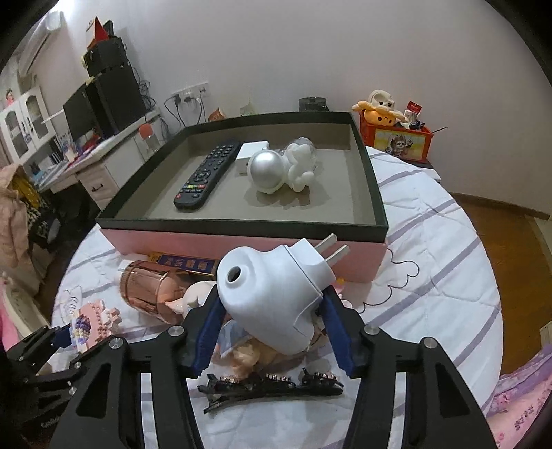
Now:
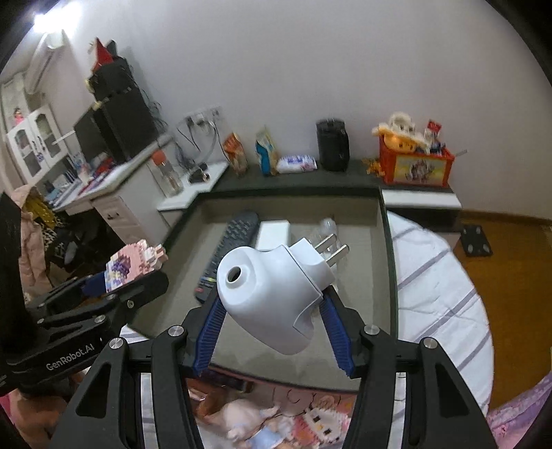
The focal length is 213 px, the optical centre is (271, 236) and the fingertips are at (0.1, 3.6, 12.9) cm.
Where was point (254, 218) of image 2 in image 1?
[237, 143]
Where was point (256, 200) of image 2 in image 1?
[238, 130]
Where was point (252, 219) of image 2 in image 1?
[235, 143]
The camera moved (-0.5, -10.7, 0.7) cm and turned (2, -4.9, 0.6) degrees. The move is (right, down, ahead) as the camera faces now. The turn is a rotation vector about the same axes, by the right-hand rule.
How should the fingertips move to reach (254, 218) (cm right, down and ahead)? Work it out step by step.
Match in image 1: (237, 143)
Lens distortion: too large to triangulate
Depth by eye: about 30.6 cm
Right of the camera = (x - centre x) * depth / focal length = (254 - 271) * 30.6 / 213 = -2.4 cm
Down from the camera = (y - centre y) * depth / focal length = (218 - 236) * 30.6 / 213 = -2.6 cm
From the fingertips = (right, down, depth) - fingertips = (-2.4, -2.6, 30.6) - (0.1, 3.6, 12.9) = (-2.5, -6.2, 17.7) cm
Between the fingers? no
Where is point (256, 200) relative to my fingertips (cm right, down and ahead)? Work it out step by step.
Match in image 1: (238, 130)
Lens distortion: too large to triangulate
Depth by eye: about 31.2 cm
Right of the camera = (x - centre x) * depth / focal length = (256 - 271) * 31.2 / 213 = -2.2 cm
Down from the camera = (y - centre y) * depth / focal length = (200 - 236) * 31.2 / 213 = -5.3 cm
From the fingertips = (right, down, depth) - fingertips = (-2.2, -5.3, 31.2) - (0.1, 3.6, 12.9) = (-2.3, -8.9, 18.3) cm
Between the fingers? no
